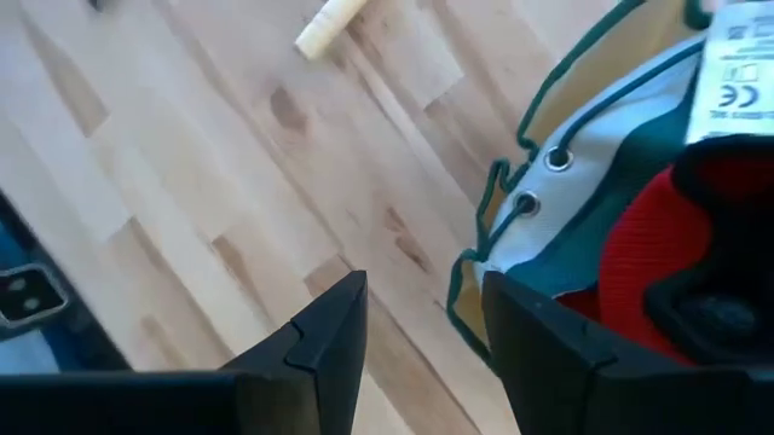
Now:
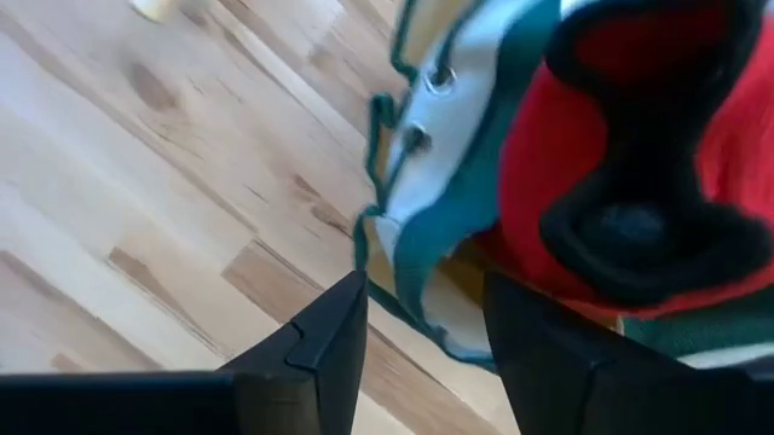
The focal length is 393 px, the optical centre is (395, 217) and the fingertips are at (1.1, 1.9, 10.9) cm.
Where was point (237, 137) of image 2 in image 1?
[347, 163]
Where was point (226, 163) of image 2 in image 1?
[332, 184]
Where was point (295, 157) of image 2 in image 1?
[393, 190]
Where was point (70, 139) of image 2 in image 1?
[211, 140]
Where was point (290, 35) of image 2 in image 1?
[414, 88]
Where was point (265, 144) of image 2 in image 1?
[369, 174]
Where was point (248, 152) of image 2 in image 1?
[353, 178]
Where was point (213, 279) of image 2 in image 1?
[295, 282]
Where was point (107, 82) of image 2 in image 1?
[252, 100]
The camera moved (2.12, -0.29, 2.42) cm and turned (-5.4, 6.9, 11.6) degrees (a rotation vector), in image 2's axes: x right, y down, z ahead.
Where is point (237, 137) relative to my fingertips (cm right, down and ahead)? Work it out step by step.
Same point in image 1: (347, 163)
Lens distortion: small
With the camera's turn undone = (347, 163) rotated by (5.4, -6.9, -11.6) degrees = (283, 139)
Disparity in x = 283 - 237 = 46 px
Pixels from centre = 283 - 395 = -112 px
Depth = (focal length * move right - pixels from centre * move ahead) / disparity = (393 * 2.12 - (-112) * 2.42) / 46 = (833.16 - (-271.04)) / 46 = 1104.2 / 46 = 24.0 cm
Right of the camera = (x - centre x) * depth / focal length = (237 - 395) * 24.0 / 393 = -9.6 cm
Down from the camera = (y - centre y) * depth / focal length = (137 - 217) * 24.0 / 393 = -4.9 cm
Offset = (right, down, depth) - fingertips = (-9.6, -4.9, 24.0) - (1.1, 1.9, 10.9) = (-10.7, -6.8, 13.1) cm
Between the fingers? no
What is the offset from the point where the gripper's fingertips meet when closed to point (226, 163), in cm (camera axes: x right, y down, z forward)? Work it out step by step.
Same point in image 1: (332, 184)
Lens distortion: small
With the camera's turn undone = (332, 184) rotated by (5.4, -6.9, -11.6) degrees = (272, 164)
Disparity in x = 272 - 226 = 46 px
Pixels from centre = 272 - 395 = -123 px
Depth = (focal length * move right - pixels from centre * move ahead) / disparity = (393 * 2.12 - (-123) * 2.42) / 46 = (833.16 - (-297.66)) / 46 = 1130.82 / 46 = 24.6 cm
Right of the camera = (x - centre x) * depth / focal length = (226 - 395) * 24.6 / 393 = -10.6 cm
Down from the camera = (y - centre y) * depth / focal length = (163 - 217) * 24.6 / 393 = -3.4 cm
Offset = (right, down, depth) - fingertips = (-10.6, -3.4, 24.6) - (1.1, 1.9, 10.9) = (-11.7, -5.3, 13.7) cm
Between the fingers? no
